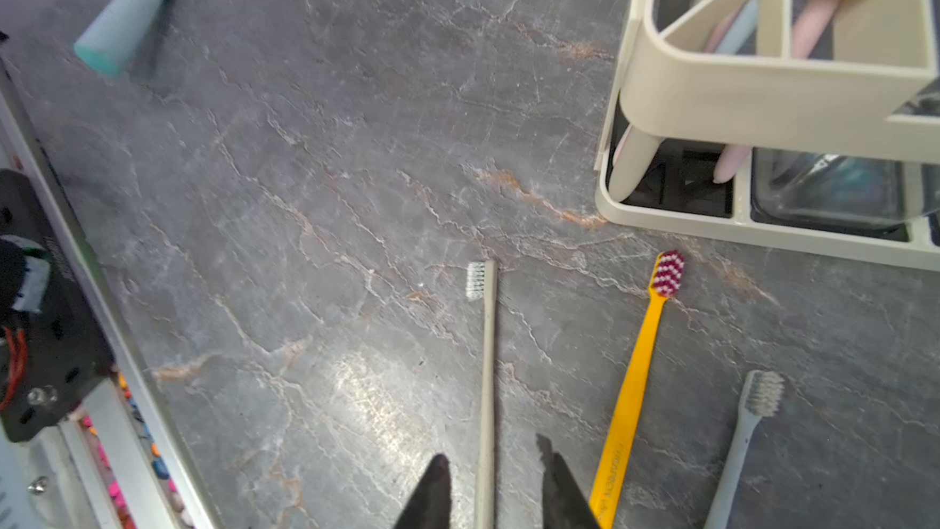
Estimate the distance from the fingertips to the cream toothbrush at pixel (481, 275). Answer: Around 128mm
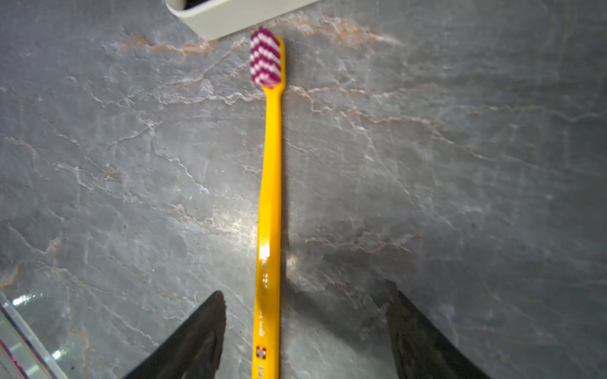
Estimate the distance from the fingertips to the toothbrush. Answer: Around 97mm
